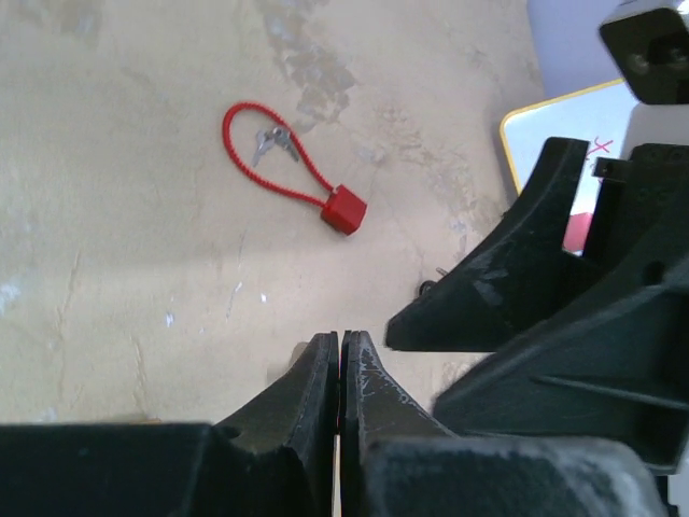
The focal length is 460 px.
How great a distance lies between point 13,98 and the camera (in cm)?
26.3

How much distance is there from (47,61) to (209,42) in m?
0.115

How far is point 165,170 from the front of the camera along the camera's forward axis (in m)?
0.313

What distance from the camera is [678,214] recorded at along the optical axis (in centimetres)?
13.1

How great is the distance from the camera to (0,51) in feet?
0.866

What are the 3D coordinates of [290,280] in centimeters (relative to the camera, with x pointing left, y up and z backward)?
(4.2, -1.7, -36.4)

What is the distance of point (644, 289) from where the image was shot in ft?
0.417

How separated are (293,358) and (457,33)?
50.2 cm

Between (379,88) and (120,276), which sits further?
(379,88)

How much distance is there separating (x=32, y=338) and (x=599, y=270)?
277 mm

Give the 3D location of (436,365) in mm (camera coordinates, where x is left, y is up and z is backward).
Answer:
(-94, -108, -464)

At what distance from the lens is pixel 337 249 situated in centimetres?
40.3

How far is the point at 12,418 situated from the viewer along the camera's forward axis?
236 millimetres

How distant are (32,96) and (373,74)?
31.0 centimetres

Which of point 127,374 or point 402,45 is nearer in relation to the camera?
point 127,374

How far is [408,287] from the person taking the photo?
45.6 centimetres

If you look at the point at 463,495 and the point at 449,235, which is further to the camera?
the point at 449,235

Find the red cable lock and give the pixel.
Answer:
(285, 164)
